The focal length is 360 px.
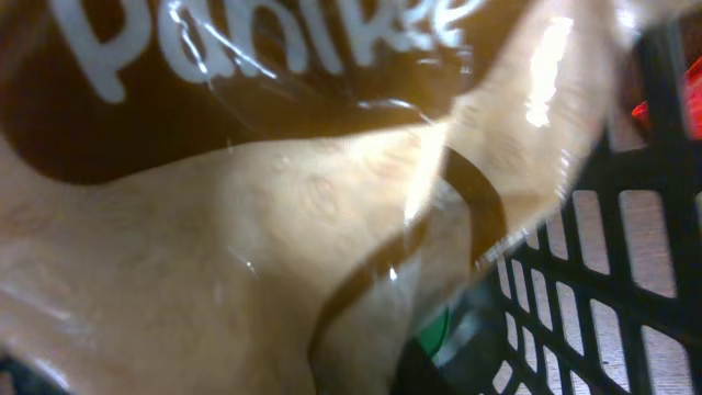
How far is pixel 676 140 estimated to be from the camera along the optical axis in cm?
7.5

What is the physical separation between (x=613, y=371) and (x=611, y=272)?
0.035 m

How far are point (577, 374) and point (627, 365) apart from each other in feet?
0.114

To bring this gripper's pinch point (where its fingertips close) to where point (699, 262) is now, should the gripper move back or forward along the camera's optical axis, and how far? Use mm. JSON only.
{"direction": "back", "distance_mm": 21}

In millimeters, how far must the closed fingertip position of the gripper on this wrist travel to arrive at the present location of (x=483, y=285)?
157

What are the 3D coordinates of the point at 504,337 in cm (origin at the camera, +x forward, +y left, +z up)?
(21.2, -9.4, -8.5)

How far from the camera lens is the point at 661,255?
83mm

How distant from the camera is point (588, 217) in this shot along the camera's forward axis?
11.0 centimetres

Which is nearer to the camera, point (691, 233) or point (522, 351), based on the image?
point (691, 233)

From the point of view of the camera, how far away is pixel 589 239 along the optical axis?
0.365ft

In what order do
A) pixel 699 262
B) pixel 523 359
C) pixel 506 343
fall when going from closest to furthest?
pixel 699 262, pixel 523 359, pixel 506 343

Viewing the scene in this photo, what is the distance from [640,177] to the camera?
0.283 feet

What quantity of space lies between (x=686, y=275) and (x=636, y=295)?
1.9 cm

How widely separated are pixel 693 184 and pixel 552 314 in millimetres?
93

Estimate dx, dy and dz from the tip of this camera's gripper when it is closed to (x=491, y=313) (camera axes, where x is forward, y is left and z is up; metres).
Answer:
(0.127, -0.090, -0.038)

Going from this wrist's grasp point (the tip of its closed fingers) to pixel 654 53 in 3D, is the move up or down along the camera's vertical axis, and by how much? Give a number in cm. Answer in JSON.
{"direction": "up", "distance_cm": 6.6}

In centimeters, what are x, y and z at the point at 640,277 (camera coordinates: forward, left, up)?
(9.2, -7.6, -2.1)

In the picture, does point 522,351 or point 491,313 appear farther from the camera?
point 491,313

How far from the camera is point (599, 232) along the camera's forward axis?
10.5 cm

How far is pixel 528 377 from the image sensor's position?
18.1 cm

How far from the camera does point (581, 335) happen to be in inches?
4.99

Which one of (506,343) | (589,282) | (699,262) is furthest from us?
(506,343)

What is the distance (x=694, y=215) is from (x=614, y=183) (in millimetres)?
24

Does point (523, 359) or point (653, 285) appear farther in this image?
point (523, 359)

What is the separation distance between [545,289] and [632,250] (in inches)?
2.44

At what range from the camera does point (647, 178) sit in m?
0.084

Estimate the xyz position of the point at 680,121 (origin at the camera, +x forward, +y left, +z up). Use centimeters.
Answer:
(7.3, -6.9, 1.6)
